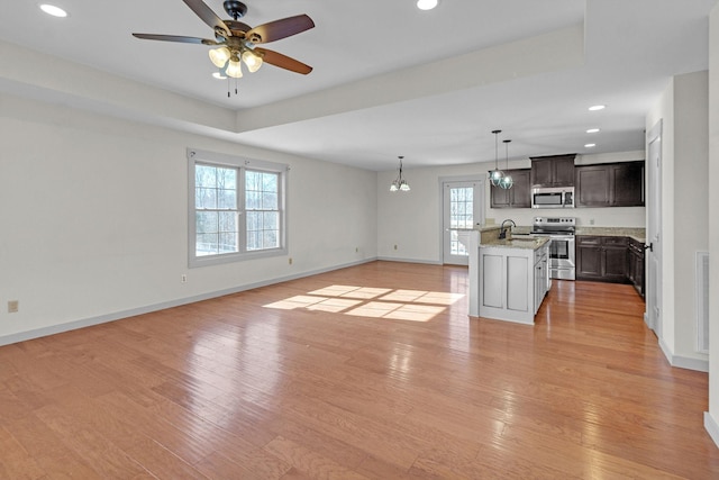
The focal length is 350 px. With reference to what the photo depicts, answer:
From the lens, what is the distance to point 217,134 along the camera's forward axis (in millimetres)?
5238

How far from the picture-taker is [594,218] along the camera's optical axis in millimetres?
6996

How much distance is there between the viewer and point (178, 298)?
513 centimetres

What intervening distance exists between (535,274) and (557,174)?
12.3ft

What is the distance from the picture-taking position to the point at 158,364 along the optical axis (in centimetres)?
309

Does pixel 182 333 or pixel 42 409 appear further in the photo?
pixel 182 333

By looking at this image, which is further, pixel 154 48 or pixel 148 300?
pixel 148 300

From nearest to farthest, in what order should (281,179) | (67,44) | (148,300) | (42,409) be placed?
(42,409) < (67,44) < (148,300) < (281,179)

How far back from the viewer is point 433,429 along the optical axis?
212 cm

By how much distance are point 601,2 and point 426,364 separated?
280 cm

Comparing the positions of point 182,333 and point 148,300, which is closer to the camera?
point 182,333

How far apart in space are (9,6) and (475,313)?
17.0ft

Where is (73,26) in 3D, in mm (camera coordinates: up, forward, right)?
(1736, 2867, -2325)

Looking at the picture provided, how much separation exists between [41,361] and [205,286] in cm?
240

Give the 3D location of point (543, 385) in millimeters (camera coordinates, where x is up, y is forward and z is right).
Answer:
(-1096, 2666, 1389)

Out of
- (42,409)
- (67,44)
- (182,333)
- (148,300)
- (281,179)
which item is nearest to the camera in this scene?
(42,409)

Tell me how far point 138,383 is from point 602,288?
22.1 feet

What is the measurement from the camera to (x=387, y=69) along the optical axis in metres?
3.71

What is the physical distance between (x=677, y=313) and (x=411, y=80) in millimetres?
3255

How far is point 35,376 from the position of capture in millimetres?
2883

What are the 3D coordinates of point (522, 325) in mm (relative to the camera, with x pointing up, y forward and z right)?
(-997, 4117, 1909)

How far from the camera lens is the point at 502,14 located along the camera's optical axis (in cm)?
268

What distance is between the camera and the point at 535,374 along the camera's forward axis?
284 cm
